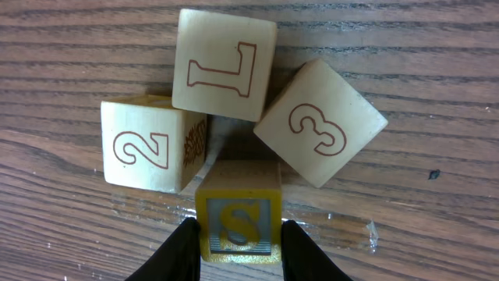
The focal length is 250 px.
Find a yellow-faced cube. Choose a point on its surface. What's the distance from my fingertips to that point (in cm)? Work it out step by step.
Where the fingertips would meet: pixel (246, 232), depth: about 9.5 cm
Yellow-faced cube: pixel (238, 192), depth: about 8.5 cm
Ahead = object depth - fingertip depth = 8.5 - 9.5 = -1.0 cm
Right of the fingertips: about -0.3 cm
Down from the fingertips: about -1.7 cm
Straight-line distance = sqrt(ahead^2 + right^2 + down^2) = sqrt((-1.0)^2 + (-0.3)^2 + (-1.7)^2) = 2.0 cm
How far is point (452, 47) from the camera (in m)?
0.095
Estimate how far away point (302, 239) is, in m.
0.075
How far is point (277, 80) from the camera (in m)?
0.105
